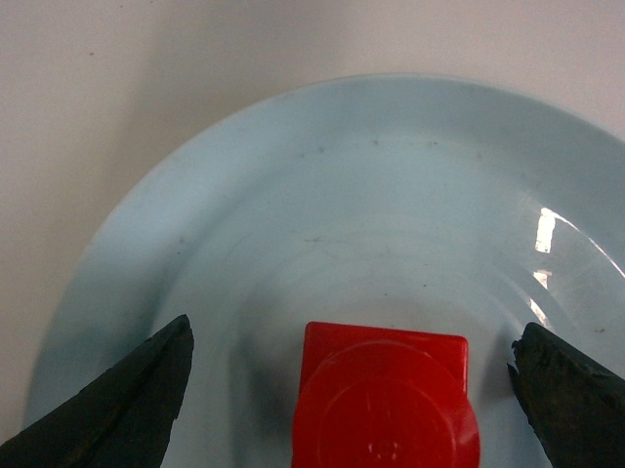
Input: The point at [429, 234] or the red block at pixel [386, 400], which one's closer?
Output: The red block at pixel [386, 400], by the look of it.
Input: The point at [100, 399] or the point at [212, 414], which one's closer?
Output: The point at [100, 399], by the look of it.
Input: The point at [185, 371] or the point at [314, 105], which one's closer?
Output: The point at [185, 371], by the look of it.
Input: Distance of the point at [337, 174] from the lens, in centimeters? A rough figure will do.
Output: About 12 cm from the camera.
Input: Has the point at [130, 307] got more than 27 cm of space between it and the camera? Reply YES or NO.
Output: NO.
